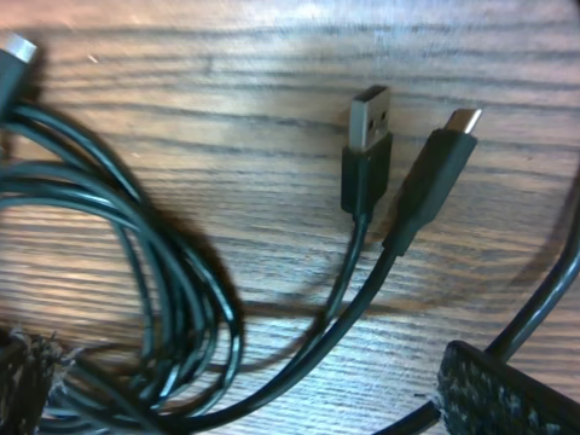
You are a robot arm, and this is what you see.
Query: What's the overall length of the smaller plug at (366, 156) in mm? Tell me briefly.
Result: Roughly 34 millimeters.
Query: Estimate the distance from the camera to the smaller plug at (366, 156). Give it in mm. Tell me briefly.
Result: 98 millimeters, roughly.
